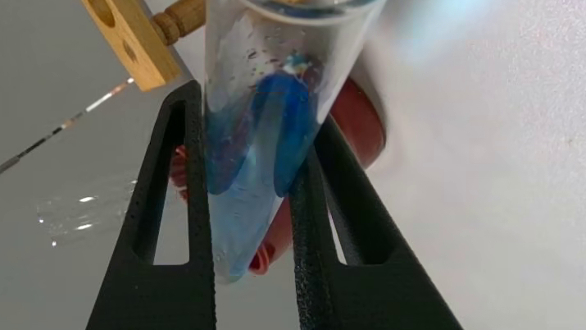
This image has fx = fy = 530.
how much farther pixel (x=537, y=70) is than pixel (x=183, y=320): 4.5 inches
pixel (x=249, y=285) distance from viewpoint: 18.8 inches
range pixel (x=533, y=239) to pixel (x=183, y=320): 8.2 inches
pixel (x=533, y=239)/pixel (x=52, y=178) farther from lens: Pixel (x=52, y=178)
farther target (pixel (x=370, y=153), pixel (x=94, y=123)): Pixel (x=94, y=123)
